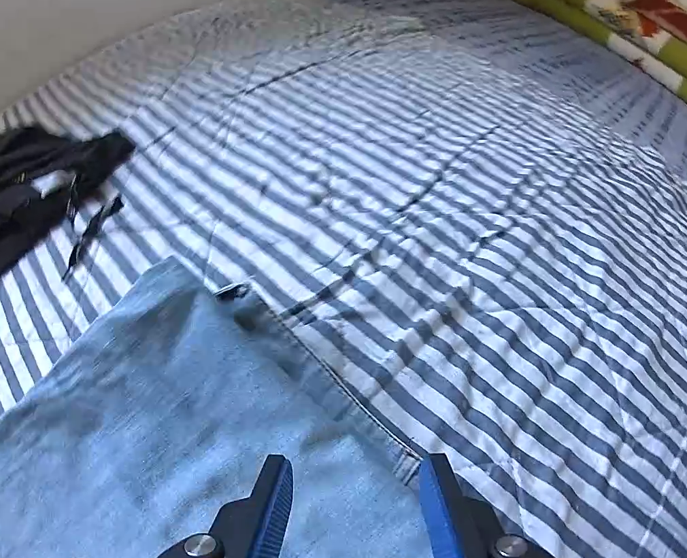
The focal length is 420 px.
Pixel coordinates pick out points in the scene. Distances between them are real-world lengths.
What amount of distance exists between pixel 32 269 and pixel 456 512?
392mm

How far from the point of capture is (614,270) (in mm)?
328

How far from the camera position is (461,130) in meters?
0.45

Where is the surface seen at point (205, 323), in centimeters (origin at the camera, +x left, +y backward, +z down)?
(8.3, -24.2, 2.5)

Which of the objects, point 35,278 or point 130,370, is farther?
point 35,278

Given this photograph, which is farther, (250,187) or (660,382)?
(250,187)

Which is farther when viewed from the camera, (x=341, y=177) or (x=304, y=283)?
(x=341, y=177)

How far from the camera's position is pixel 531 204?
373 millimetres

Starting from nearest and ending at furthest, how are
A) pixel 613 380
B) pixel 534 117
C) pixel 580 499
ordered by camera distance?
1. pixel 580 499
2. pixel 613 380
3. pixel 534 117

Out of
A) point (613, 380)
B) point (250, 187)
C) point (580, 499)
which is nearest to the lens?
point (580, 499)

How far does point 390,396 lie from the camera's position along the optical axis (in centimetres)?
25.0

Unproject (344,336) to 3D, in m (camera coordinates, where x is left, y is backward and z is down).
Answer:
(-0.001, -0.276, 0.038)

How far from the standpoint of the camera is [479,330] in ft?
0.93

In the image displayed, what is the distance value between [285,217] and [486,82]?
41.8 centimetres

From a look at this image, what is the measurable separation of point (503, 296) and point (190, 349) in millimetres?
223

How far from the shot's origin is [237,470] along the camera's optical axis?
0.20 meters

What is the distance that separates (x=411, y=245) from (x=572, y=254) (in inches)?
5.94

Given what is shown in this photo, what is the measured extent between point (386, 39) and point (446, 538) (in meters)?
0.73

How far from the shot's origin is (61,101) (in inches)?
20.58

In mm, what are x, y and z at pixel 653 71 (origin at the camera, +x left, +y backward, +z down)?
(-843, -833, -645)

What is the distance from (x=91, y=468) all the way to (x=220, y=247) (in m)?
0.19

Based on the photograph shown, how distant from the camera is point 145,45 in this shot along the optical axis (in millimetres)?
627

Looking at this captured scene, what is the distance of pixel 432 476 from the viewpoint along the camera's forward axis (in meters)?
0.10
